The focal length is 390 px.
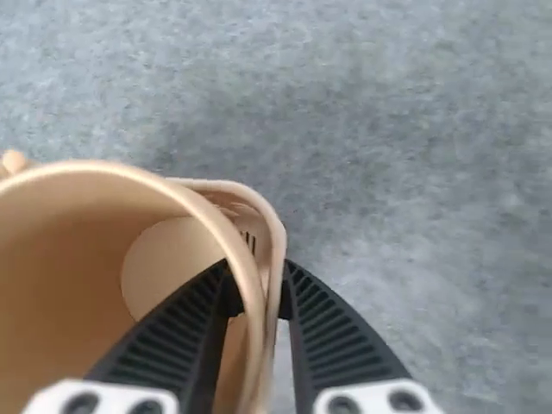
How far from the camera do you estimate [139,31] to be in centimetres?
28.7

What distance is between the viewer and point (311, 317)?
10.3 cm

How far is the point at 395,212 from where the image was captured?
0.249 meters

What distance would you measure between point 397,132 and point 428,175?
34 mm

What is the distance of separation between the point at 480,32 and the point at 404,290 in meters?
0.174

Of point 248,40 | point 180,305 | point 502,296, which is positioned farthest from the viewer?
point 248,40

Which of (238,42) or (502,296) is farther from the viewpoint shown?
(238,42)

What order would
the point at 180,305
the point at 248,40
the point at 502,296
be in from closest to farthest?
the point at 180,305 → the point at 502,296 → the point at 248,40

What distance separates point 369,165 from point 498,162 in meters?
0.078

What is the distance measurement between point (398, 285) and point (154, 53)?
234mm

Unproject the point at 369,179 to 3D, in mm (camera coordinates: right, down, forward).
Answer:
(56, -18, 253)

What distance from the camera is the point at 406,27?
0.852ft

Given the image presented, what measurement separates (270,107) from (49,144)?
0.167 meters

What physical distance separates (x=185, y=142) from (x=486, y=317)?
22.6 centimetres

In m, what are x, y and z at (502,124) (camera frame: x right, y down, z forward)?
(0.137, -0.052, 0.246)

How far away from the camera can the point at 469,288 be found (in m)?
0.240

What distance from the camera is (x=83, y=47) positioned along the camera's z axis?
0.292 meters

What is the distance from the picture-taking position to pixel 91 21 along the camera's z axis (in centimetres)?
29.3

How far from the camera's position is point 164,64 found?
28.2cm

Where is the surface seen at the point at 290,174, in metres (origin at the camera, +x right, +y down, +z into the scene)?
(0.004, -0.022, 0.261)

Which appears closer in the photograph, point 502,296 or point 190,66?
point 502,296

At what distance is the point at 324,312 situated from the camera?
0.340ft
